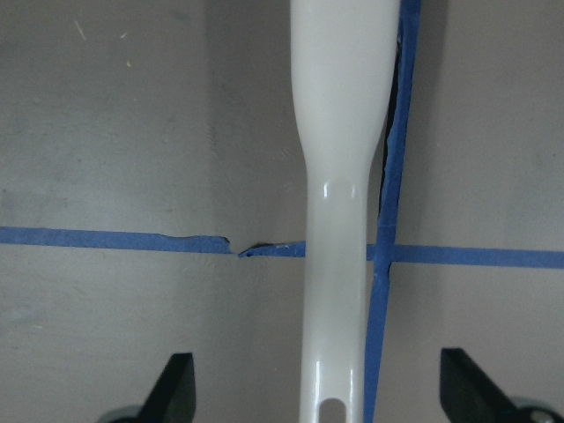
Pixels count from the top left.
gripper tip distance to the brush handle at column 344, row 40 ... 12.0cm.
